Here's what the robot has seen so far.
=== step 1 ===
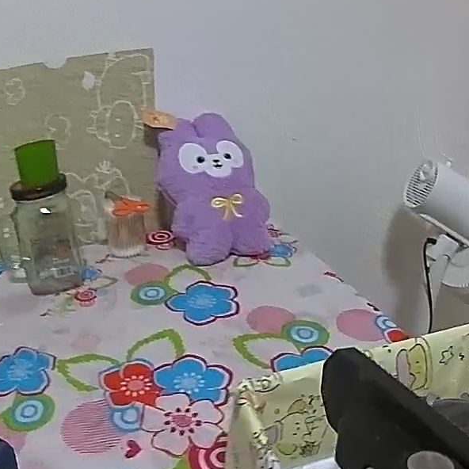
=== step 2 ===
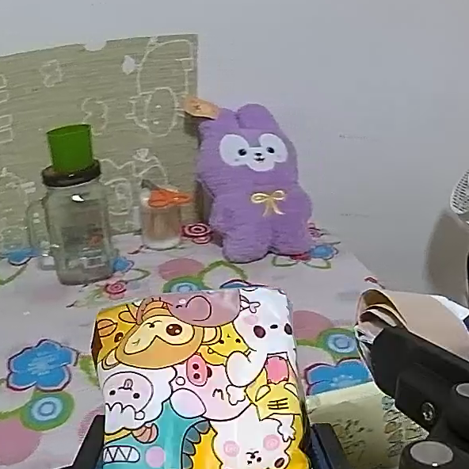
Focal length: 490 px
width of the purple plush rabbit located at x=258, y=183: 14 cm
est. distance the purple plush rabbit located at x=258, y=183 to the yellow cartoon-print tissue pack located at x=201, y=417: 53 cm
